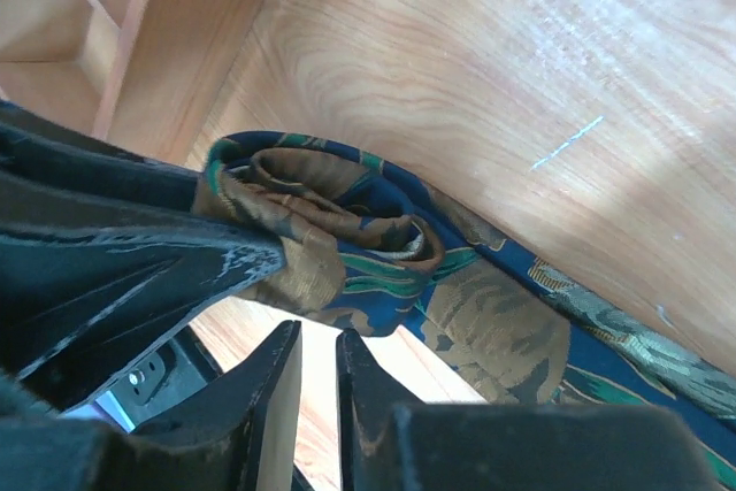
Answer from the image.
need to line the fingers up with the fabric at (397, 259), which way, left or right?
Right.
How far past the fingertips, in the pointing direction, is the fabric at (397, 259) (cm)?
Approximately 1.6 cm.
